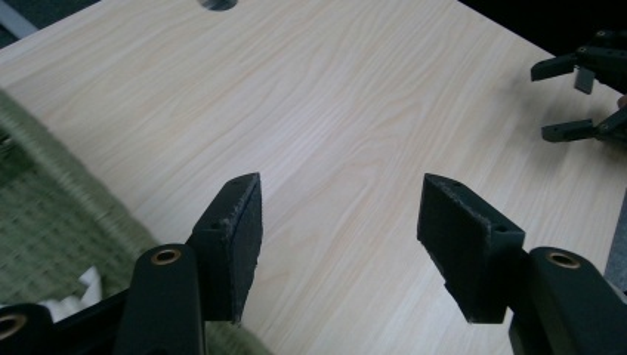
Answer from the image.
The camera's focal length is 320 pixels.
(1) What's the range from the camera to the spot at pixel (297, 156) in centimeters?
Solution: 31.4 cm
(2) Which is the closer of the two, the spot at pixel (31, 238) or the spot at pixel (445, 46)?
Solution: The spot at pixel (31, 238)
(3) which is deeper the spot at pixel (210, 235) or the spot at pixel (19, 99)
Solution: The spot at pixel (19, 99)
(4) From where this photo was taken, how far away is the spot at pixel (85, 283) in centimeters?
Solution: 22.7 cm
(5) Please report the distance between the lens and the spot at pixel (426, 89). Measure in centimeters.
Solution: 38.1 cm
